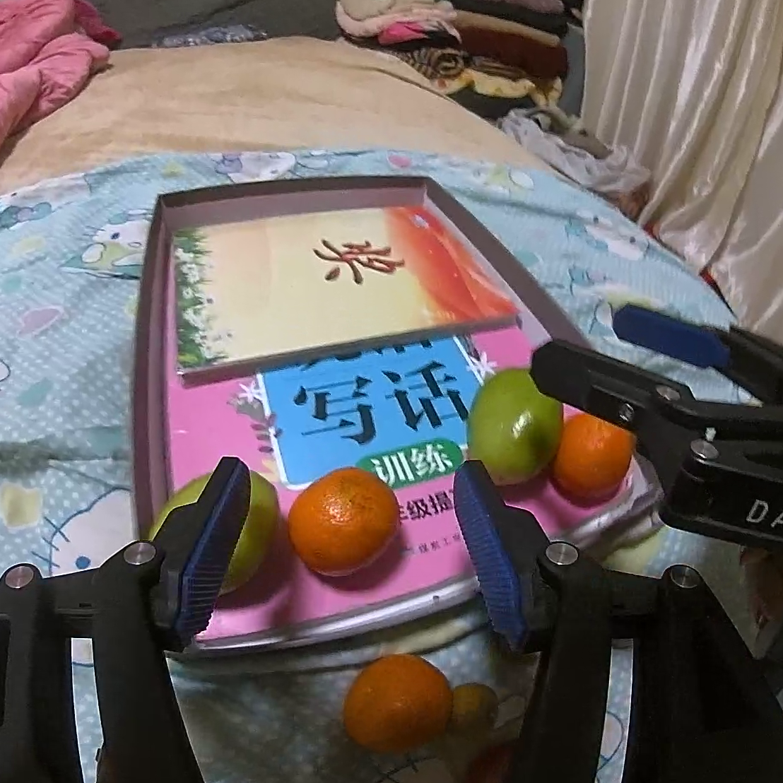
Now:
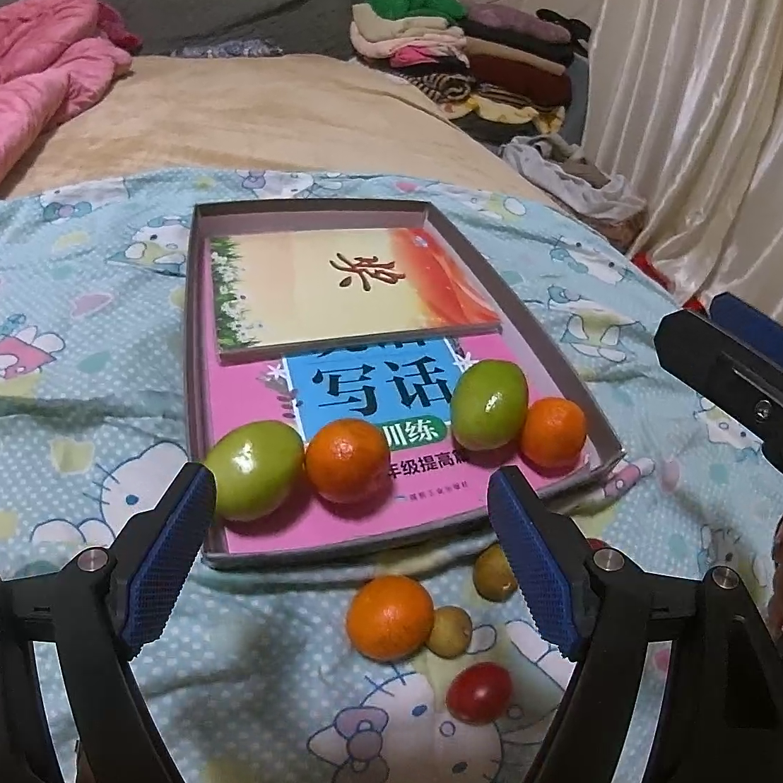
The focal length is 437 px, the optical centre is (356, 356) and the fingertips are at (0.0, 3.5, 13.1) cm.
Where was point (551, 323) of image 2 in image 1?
[577, 311]
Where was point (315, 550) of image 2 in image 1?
[301, 628]
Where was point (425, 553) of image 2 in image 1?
[437, 625]
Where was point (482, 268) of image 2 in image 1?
[493, 249]
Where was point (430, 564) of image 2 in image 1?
[443, 637]
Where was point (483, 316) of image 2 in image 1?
[498, 307]
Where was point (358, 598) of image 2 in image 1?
[357, 681]
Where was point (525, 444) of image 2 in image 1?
[560, 471]
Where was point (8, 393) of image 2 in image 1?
out of view
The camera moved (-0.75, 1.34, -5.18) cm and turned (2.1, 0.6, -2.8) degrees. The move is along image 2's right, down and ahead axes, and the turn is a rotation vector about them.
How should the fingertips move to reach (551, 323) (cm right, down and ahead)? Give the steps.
Same point in image 1: (577, 311)
Lens distortion: too large to triangulate
Depth by eye ~ 32.8 cm
Right of the camera ~ 15.8 cm
Down from the camera ~ -2.7 cm
Offset = (right, down, depth) - fingertips = (15.8, -2.7, 32.8) - (0.0, 3.5, 13.1) = (15.8, -6.2, 19.7) cm
If I closed now, would that point be between the fingertips? no
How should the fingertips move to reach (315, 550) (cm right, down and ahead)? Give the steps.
Same point in image 1: (301, 628)
Lens distortion: too large to triangulate
Depth by eye ~ 15.7 cm
Right of the camera ~ -1.6 cm
Down from the camera ~ 7.5 cm
Offset = (right, down, depth) - fingertips = (-1.6, 7.5, 15.7) - (0.0, 3.5, 13.1) = (-1.6, 4.0, 2.6) cm
If I closed now, would that point be between the fingertips? no
